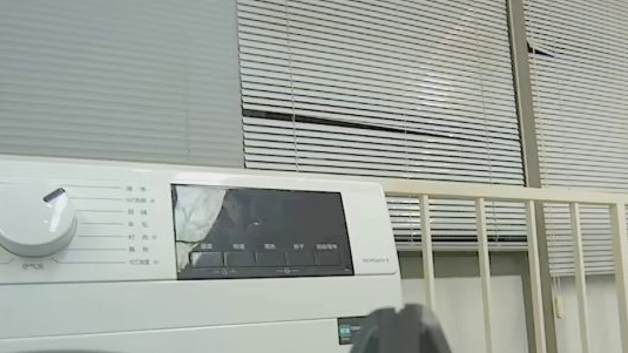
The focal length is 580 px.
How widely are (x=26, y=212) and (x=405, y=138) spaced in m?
1.205

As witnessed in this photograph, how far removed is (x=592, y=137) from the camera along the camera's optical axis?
174.4 cm

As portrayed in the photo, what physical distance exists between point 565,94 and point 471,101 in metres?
0.362

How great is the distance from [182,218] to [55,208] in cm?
8.6

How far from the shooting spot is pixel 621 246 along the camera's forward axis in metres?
1.480

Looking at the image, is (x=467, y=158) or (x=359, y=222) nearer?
(x=359, y=222)

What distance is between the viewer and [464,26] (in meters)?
1.693

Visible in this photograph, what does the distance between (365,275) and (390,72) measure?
114.6 cm

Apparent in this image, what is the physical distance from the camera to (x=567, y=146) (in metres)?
1.704

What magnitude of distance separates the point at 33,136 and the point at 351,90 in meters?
0.718

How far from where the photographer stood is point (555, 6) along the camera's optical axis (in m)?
1.829

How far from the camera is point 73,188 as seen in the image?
453mm

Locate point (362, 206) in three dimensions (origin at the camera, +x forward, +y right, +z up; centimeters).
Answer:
(52.8, 4.4, -2.9)

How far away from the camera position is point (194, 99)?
1407mm

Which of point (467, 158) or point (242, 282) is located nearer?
point (242, 282)

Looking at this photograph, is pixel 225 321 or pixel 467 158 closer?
pixel 225 321

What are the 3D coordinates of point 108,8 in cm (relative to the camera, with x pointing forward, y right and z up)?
(139.5, -44.4, 36.5)

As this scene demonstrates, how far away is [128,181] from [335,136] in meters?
1.039

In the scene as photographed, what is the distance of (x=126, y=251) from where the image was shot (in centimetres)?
44.9

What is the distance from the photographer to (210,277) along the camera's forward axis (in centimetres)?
46.2

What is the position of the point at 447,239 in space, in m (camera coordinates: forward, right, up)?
(1.337, 0.314, -0.152)
